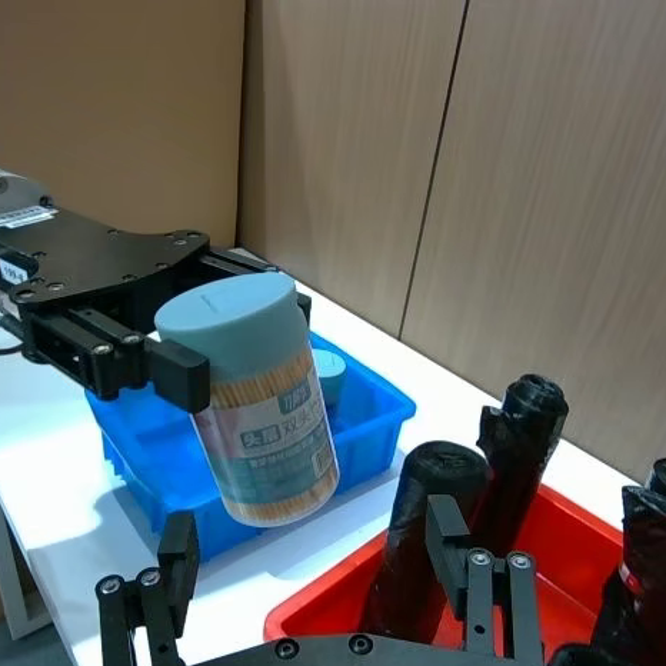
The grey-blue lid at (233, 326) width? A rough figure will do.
For the grey-blue lid at (233, 326), the width is 4 centimetres.

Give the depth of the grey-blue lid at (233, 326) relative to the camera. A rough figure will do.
Along the camera's viewing axis, the grey-blue lid at (233, 326) is 17 centimetres out.

